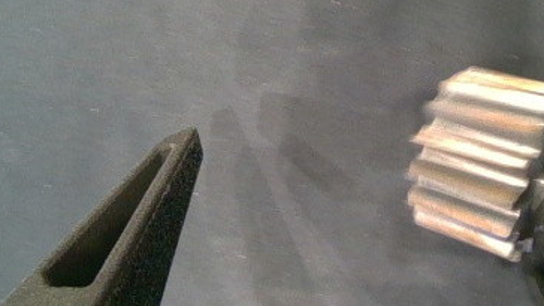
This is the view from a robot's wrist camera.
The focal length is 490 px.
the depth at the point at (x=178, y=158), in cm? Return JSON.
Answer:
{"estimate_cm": 11.2}
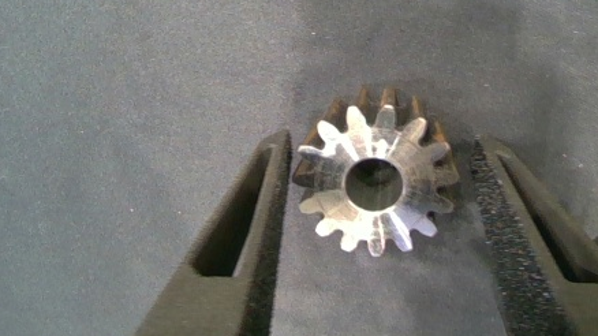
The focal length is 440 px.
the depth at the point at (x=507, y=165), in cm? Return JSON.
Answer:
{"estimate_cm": 10.5}
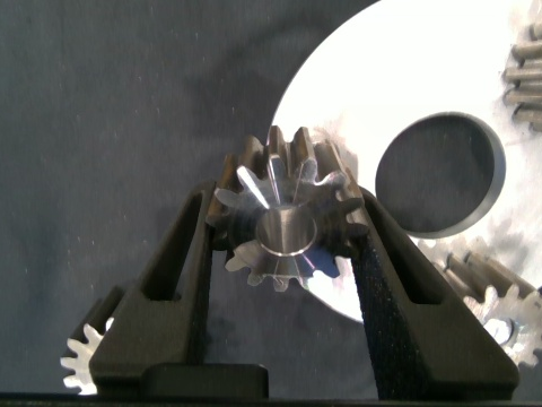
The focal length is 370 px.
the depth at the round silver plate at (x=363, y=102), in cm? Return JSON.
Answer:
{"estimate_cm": 13.9}
